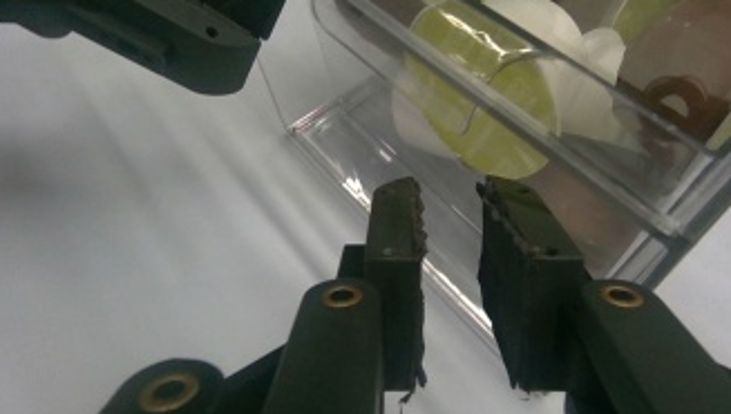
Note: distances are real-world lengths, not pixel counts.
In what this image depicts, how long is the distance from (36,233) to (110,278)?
4.5cm

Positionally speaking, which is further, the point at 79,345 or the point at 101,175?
the point at 101,175

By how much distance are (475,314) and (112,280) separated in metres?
0.141

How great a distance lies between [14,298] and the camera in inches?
7.98

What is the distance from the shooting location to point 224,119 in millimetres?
239

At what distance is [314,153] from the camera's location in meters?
0.221

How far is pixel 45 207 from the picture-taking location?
0.737 feet

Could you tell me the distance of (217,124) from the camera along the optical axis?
0.781 ft

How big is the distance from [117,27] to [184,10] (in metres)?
0.016

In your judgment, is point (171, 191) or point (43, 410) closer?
point (43, 410)

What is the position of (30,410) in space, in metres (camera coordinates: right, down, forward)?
(-0.114, 0.069, 0.178)

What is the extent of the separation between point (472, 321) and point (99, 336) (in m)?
0.137

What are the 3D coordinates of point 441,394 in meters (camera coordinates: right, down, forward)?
(0.026, 0.062, 0.161)

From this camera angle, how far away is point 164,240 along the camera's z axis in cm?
20.7

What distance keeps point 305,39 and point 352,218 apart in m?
0.117

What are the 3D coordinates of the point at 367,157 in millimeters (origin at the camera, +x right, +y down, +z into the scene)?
(1, -22, 216)

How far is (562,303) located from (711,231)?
6.01 inches

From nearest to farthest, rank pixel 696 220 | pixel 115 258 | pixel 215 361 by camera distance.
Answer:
pixel 696 220
pixel 215 361
pixel 115 258

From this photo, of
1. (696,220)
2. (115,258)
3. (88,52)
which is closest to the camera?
(696,220)

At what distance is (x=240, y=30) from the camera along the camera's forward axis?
0.416 ft

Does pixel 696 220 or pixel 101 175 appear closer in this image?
pixel 696 220

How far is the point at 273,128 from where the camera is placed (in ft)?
0.761

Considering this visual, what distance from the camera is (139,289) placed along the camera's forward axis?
197 mm
